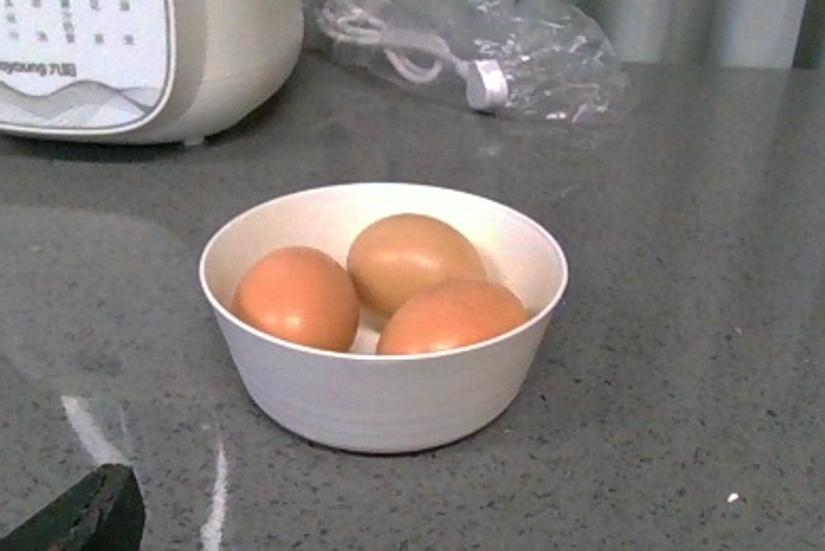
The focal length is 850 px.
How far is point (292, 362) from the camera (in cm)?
23.8
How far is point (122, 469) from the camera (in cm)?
9.8
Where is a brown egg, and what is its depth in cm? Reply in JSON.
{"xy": [298, 296], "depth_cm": 27.0}
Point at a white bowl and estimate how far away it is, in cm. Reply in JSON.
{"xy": [354, 398], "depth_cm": 24.1}
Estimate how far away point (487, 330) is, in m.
0.25
